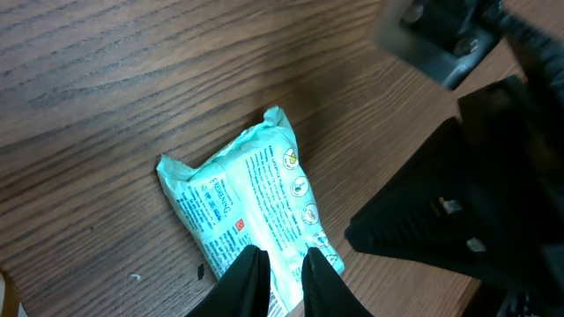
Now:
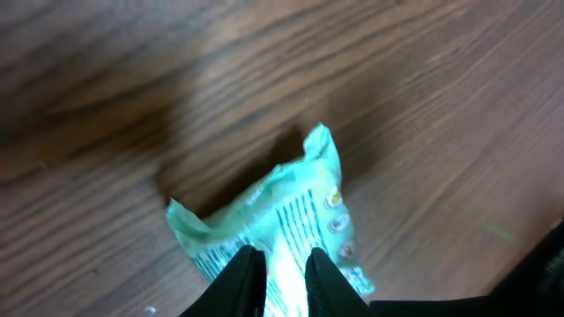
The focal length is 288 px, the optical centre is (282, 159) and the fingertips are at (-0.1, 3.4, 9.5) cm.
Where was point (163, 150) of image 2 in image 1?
[156, 124]
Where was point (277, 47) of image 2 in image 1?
[240, 58]
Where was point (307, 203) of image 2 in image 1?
[269, 158]
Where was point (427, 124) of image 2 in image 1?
[366, 127]
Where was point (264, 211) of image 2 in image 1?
[235, 157]
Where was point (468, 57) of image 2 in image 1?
[387, 78]
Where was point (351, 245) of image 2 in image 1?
[312, 209]
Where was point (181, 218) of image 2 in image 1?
[169, 168]
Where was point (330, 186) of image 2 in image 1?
[287, 147]
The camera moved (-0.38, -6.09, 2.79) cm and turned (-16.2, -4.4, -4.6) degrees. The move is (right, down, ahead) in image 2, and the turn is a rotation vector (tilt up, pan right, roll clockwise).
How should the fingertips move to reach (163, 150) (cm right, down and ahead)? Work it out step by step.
Same point in image 1: (156, 124)
Lens distortion: small
Without the rotation = (156, 124) rotated by (16.2, 4.4, 4.6) degrees = (179, 29)
Parallax in y = 29 - 150 = -121 px
Pixels from centre = 29 - 159 = -130 px
Depth = (focal length * move down - pixels from centre * move ahead) / parallax = (288 * (-6.09) - (-130) * 2.79) / (-121) = (-1753.92 - (-362.7)) / (-121) = -1391.22 / (-121) = 11.5 cm
Right of the camera = (x - centre x) * depth / focal length = (163 - 282) * 11.5 / 288 = -4.8 cm
Down from the camera = (y - centre y) * depth / focal length = (150 - 159) * 11.5 / 288 = -0.4 cm
From the fingertips = (right, down, depth) - fingertips = (-4.8, -0.4, 11.5) - (-0.1, 3.4, 9.5) = (-4.7, -3.8, 2.0) cm
Between the fingers? no
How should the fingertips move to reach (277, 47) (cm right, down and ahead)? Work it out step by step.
Same point in image 1: (240, 58)
Lens distortion: small
Without the rotation = (240, 58) rotated by (16.2, 4.4, 4.6) degrees = (271, -48)
Parallax in y = -48 - 47 = -95 px
Pixels from centre = -48 - 159 = -207 px
Depth = (focal length * move down - pixels from centre * move ahead) / parallax = (288 * (-6.09) - (-207) * 2.79) / (-95) = (-1753.92 - (-577.53)) / (-95) = -1176.39 / (-95) = 12.4 cm
Right of the camera = (x - centre x) * depth / focal length = (277 - 282) * 12.4 / 288 = -0.2 cm
Down from the camera = (y - centre y) * depth / focal length = (47 - 159) * 12.4 / 288 = -4.8 cm
From the fingertips = (right, down, depth) - fingertips = (-0.2, -4.8, 12.4) - (-0.1, 3.4, 9.5) = (-0.1, -8.2, 2.9) cm
Between the fingers? no
